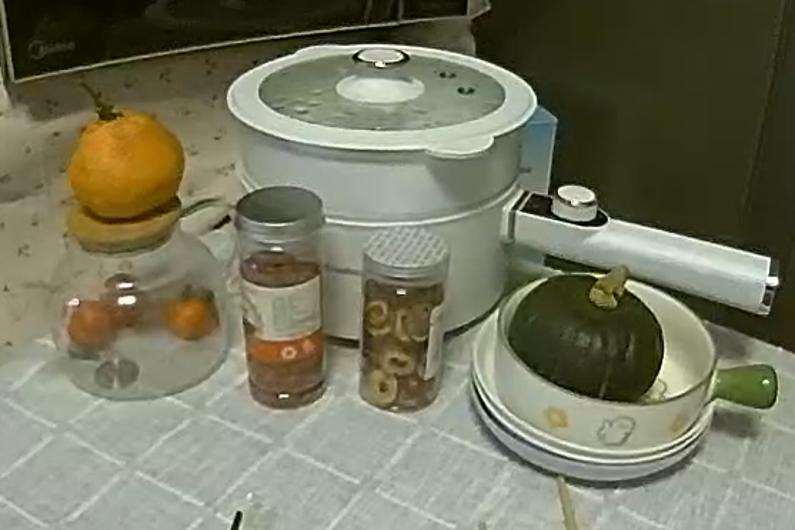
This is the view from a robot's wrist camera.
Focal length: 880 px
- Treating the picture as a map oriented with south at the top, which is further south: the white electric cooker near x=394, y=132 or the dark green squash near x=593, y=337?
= the white electric cooker
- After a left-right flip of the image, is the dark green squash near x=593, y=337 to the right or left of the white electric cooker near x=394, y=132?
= left
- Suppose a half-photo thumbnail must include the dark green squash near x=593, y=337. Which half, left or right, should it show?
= right
